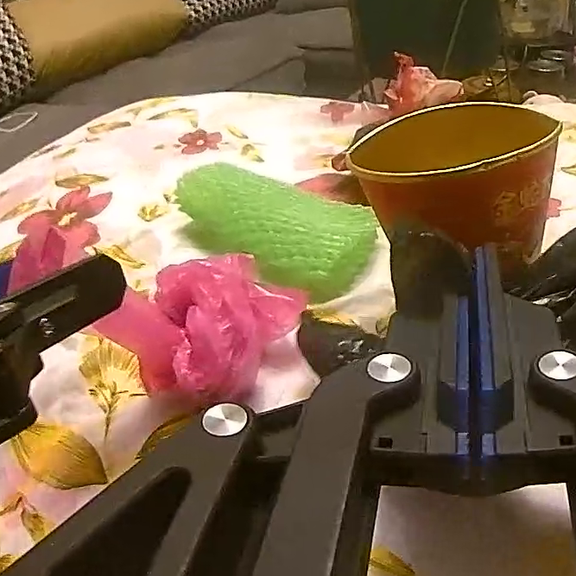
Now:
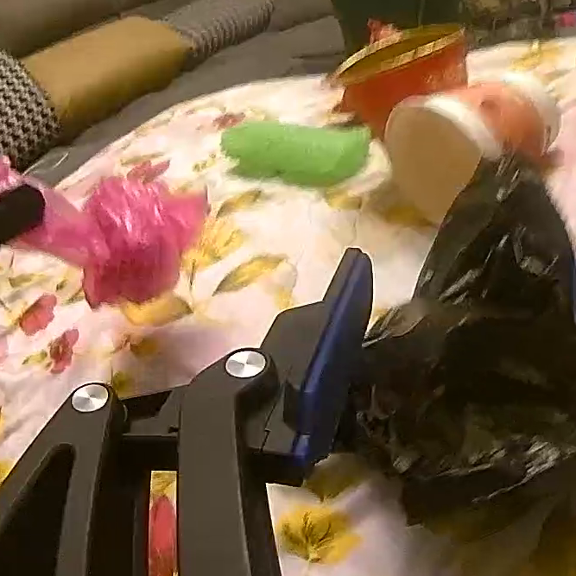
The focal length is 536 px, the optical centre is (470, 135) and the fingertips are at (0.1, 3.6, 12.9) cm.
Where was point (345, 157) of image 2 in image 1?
[341, 259]
